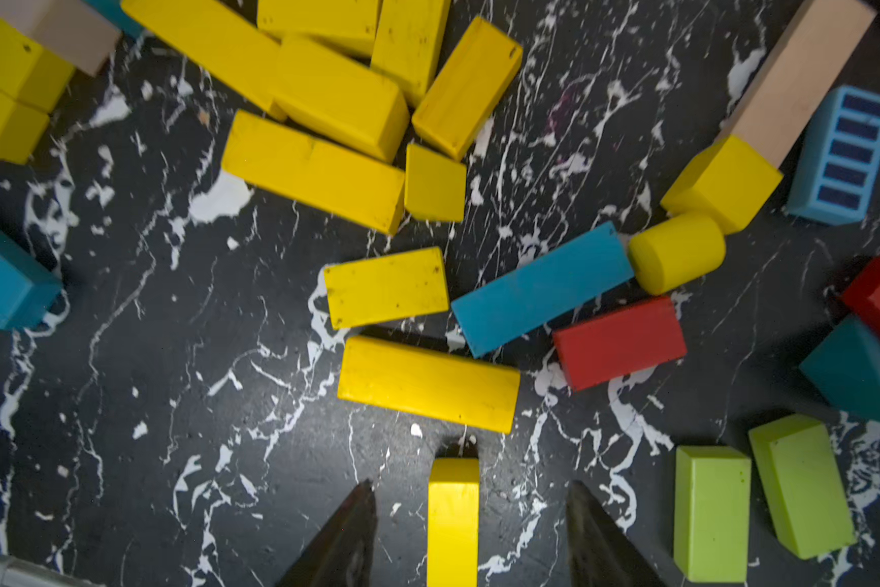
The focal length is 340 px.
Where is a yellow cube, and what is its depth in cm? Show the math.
Position in the image: (452, 504)
Endpoints: (427, 524), (478, 525)
Apparent size = √((478 − 427)² + (525 − 524)²) = 51 px
Real size ≈ 2.4 cm
Distance = focal length × real size / apparent size = 340 × 2.4 / 51 = 16.0 cm
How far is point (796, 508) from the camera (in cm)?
17.3
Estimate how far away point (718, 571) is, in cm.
17.4
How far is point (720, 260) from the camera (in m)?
0.16
